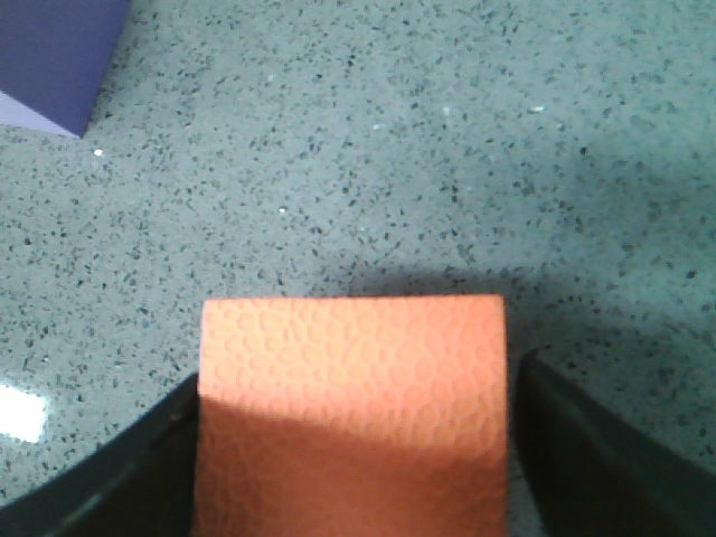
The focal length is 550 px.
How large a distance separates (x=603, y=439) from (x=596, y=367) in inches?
3.25

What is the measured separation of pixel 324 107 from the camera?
0.195 metres

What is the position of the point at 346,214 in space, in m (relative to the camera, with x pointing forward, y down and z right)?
(0.185, -0.014, -0.003)

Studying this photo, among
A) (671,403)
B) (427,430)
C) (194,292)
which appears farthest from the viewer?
(194,292)

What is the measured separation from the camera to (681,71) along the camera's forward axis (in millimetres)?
167

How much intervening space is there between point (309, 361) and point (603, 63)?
14.1cm

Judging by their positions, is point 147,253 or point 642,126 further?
point 147,253

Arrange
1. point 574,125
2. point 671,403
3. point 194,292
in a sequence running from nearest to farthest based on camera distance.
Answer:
point 671,403 < point 574,125 < point 194,292

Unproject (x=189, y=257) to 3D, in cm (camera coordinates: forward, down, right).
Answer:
(19.5, 0.1, -5.8)

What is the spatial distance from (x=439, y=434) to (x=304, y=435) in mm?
22

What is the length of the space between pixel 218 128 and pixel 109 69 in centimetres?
5.5

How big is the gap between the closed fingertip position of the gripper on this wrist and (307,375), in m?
0.029

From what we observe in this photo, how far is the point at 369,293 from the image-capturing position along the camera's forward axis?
0.579 ft

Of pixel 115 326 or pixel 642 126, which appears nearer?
pixel 642 126

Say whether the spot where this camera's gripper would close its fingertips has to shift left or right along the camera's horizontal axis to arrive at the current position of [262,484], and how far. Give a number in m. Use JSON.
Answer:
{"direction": "left", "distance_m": 0.018}

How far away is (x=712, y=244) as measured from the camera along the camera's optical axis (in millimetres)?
155

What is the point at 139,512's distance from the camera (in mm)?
67

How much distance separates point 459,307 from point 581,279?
8.4cm

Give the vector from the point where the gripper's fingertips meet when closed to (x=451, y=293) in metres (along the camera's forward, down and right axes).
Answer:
(0.053, -0.020, 0.027)

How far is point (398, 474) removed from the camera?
3.47 inches

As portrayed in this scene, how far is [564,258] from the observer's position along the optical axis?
163 millimetres

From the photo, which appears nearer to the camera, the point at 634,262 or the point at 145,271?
the point at 634,262

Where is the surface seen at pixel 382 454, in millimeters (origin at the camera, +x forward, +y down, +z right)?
(89, 32, 4)

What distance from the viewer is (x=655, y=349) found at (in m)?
0.152

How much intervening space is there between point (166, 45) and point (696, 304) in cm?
20.3

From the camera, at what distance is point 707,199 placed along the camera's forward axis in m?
0.158

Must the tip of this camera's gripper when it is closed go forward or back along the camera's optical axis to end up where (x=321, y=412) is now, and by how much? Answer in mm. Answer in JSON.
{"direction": "back", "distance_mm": 26}
